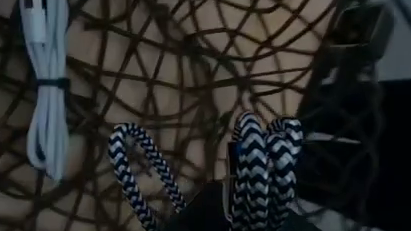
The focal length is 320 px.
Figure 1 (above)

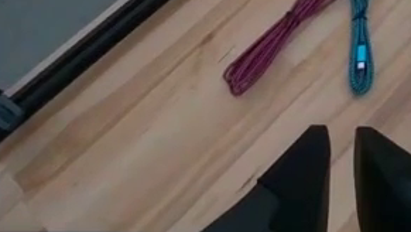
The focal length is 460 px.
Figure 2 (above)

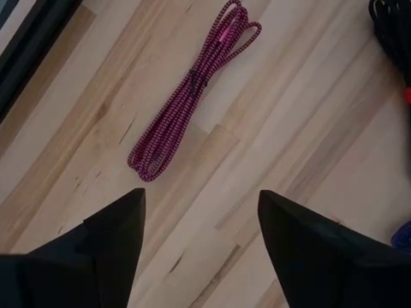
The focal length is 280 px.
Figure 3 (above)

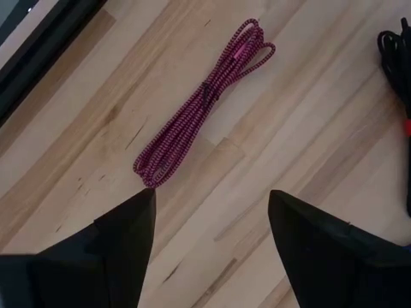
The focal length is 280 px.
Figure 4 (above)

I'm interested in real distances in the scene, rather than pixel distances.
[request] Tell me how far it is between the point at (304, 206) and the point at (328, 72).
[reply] about 21.7cm
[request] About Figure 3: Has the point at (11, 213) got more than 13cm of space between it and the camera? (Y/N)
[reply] Y
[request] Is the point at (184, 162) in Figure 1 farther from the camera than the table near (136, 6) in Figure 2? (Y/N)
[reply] N
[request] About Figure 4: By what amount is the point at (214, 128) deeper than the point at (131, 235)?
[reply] about 18.5cm
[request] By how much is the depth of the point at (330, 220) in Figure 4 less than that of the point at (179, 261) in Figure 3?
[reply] 18.4cm
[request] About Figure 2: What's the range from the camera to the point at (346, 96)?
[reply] about 44.5cm
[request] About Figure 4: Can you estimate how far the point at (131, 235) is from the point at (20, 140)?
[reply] about 21.8cm
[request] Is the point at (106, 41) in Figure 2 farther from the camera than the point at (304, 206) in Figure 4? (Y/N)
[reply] Y
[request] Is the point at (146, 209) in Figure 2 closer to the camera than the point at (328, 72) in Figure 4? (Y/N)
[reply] N
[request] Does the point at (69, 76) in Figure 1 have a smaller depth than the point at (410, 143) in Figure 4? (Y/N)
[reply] Y
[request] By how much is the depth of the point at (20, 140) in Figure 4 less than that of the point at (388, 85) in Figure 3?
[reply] 4.2cm
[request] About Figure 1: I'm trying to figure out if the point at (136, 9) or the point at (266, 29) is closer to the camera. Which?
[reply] the point at (136, 9)
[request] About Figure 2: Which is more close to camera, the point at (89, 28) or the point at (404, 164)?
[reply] the point at (404, 164)
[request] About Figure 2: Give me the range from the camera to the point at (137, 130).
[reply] about 47.8cm
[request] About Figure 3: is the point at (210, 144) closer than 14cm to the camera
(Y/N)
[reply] N
